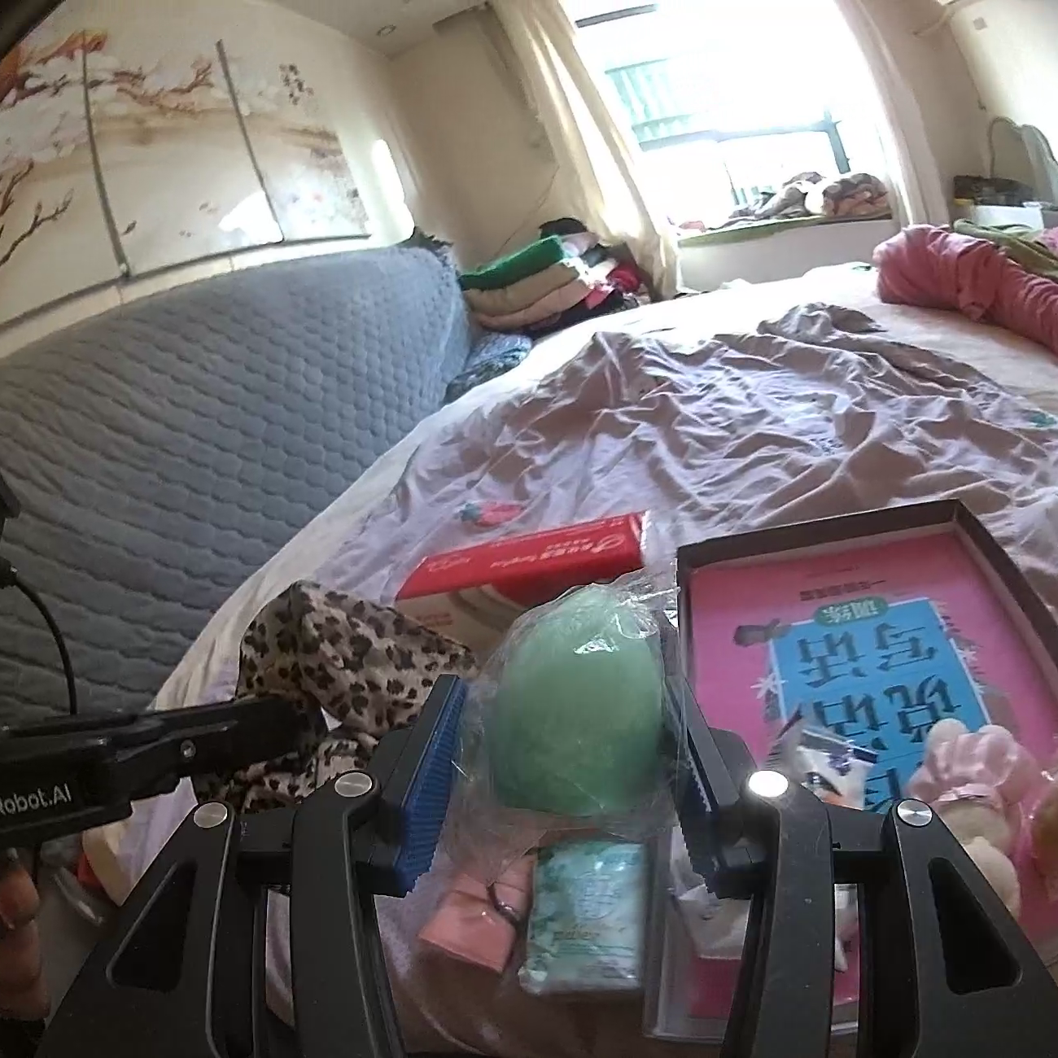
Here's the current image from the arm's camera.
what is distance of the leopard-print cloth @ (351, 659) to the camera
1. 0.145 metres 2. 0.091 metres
1

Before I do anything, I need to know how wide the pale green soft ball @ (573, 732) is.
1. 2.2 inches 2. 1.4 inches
2

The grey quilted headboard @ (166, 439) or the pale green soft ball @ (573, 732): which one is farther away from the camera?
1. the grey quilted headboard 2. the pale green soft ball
1

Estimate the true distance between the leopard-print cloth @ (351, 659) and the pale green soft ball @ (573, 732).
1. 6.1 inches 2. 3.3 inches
2

